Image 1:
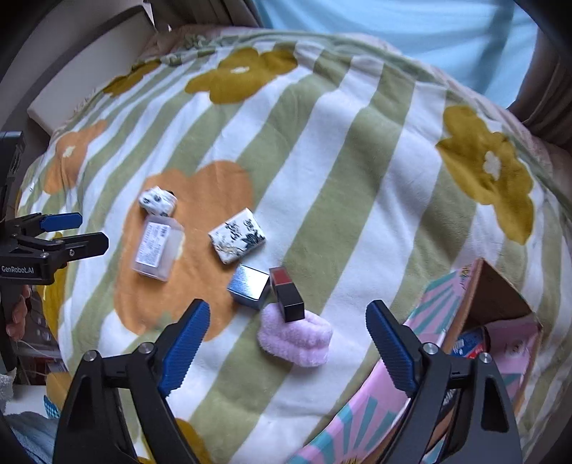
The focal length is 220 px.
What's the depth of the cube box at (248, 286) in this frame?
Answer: It's 23.3 cm away.
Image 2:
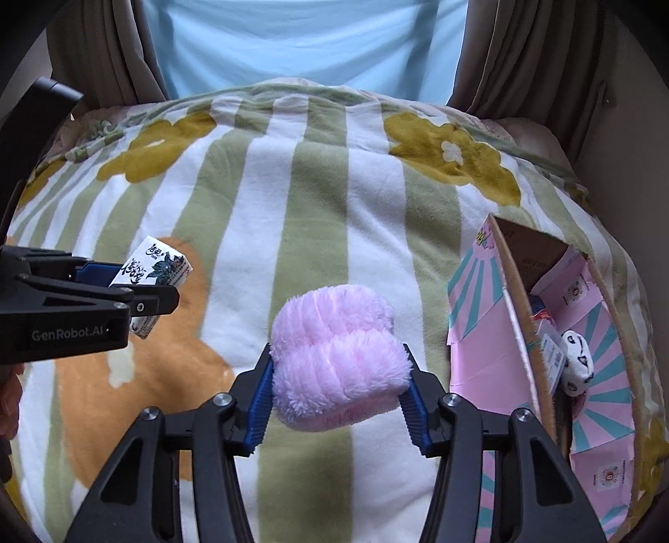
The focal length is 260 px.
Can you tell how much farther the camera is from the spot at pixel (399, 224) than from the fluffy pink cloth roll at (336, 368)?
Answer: The spot at pixel (399, 224) is 20.5 cm farther back.
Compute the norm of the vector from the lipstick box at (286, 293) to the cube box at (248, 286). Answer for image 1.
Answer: That's roughly 4.5 cm.
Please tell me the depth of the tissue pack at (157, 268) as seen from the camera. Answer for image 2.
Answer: The depth is 14.0 cm.
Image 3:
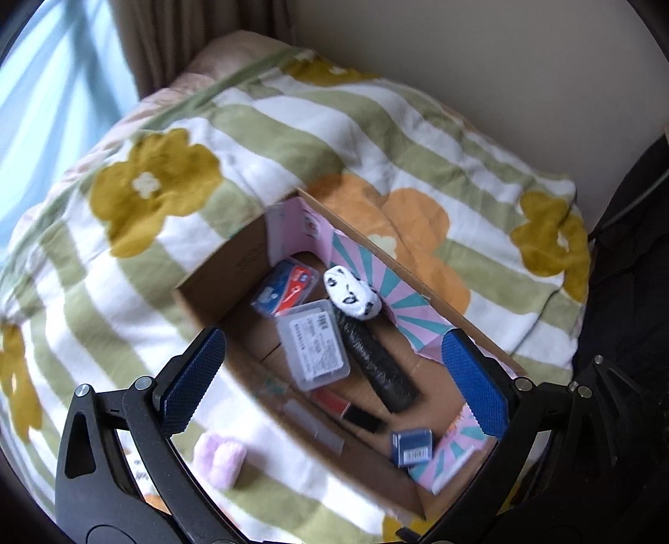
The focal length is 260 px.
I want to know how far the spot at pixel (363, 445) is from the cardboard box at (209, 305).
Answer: The distance is about 22.5 cm.
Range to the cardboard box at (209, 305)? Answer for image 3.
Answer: 26.1 cm.
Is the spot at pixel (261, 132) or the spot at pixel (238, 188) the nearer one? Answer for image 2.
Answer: The closer one is the spot at pixel (238, 188).
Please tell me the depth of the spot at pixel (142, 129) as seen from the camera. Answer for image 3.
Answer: Maybe 36.7 cm.
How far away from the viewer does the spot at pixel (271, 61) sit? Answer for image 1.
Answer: The spot at pixel (271, 61) sits about 38.9 cm away.
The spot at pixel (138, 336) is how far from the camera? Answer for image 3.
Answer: Around 26.2 cm.
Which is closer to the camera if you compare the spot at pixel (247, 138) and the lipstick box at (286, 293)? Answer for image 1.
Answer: Pretty sure it's the lipstick box at (286, 293).
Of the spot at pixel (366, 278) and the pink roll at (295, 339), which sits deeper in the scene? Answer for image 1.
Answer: The spot at pixel (366, 278), by depth.
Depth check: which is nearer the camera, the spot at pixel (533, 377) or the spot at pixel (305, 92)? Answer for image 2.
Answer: The spot at pixel (533, 377).
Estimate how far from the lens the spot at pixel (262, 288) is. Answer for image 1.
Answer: Close to 23.2 cm.
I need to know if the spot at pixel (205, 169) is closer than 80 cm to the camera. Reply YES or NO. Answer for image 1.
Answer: YES
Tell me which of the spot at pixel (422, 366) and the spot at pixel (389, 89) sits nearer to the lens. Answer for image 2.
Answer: The spot at pixel (422, 366).
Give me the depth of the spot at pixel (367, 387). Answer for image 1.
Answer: I'd estimate 19.0 cm.
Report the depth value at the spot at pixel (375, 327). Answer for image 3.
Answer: Roughly 29.8 cm.
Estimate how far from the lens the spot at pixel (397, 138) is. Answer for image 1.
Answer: That's 25.8 cm.
